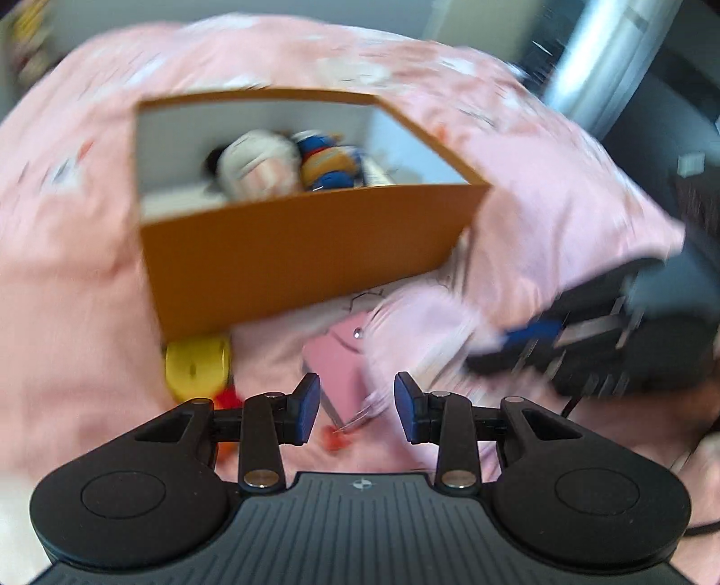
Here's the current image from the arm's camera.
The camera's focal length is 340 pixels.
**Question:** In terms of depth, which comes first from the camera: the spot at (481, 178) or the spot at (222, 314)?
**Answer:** The spot at (222, 314)

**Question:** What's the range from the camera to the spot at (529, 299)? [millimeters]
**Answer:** ~317 mm

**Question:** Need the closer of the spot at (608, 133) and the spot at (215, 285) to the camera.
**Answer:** The spot at (215, 285)

